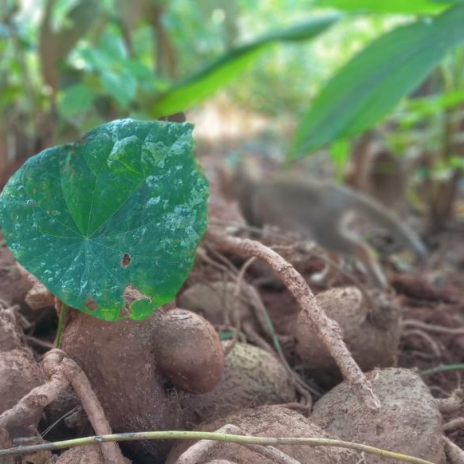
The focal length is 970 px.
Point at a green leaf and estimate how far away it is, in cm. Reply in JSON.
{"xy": [109, 217], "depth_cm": 54.6}
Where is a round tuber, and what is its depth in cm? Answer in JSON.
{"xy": [389, 431], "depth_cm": 57.4}
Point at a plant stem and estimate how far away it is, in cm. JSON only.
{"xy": [205, 436], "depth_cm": 52.0}
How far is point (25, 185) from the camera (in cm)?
54.7
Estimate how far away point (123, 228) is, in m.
0.544
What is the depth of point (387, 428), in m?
0.576
